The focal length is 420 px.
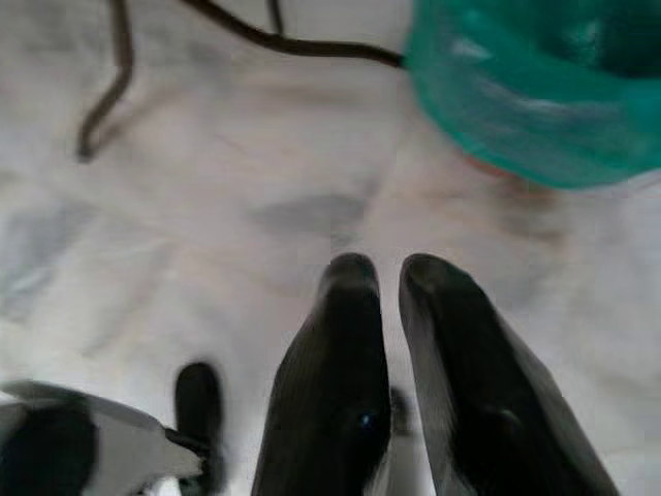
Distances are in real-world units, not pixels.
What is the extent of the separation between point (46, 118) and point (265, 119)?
46.0cm

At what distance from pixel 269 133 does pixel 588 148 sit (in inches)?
20.41

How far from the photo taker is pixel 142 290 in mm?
706

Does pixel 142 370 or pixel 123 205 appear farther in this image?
pixel 123 205

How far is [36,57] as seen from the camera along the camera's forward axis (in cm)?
86.7

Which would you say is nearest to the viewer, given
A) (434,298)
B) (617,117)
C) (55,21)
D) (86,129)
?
(434,298)

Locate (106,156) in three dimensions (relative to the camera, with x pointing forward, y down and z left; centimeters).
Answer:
(79.1, -16.9, 42.7)

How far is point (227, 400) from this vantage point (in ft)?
2.067

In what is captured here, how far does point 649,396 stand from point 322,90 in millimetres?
687

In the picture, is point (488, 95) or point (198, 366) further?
point (198, 366)

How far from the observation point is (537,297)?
0.613 m

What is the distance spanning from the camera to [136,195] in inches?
30.07

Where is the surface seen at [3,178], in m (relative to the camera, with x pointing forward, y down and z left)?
(0.825, -0.134, 0.651)

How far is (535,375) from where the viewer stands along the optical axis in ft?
0.219

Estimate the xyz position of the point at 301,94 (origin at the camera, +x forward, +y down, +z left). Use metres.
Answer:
(0.761, -0.275, 0.054)

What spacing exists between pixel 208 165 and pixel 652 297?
729mm

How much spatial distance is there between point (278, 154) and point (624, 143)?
1.692 feet

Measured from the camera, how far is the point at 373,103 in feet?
2.424

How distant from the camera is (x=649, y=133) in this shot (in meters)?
0.369

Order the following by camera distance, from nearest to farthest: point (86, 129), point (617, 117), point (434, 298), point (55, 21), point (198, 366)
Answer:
point (434, 298) → point (617, 117) → point (198, 366) → point (86, 129) → point (55, 21)

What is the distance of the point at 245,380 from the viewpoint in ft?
2.069

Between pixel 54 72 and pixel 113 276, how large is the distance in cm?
46.7
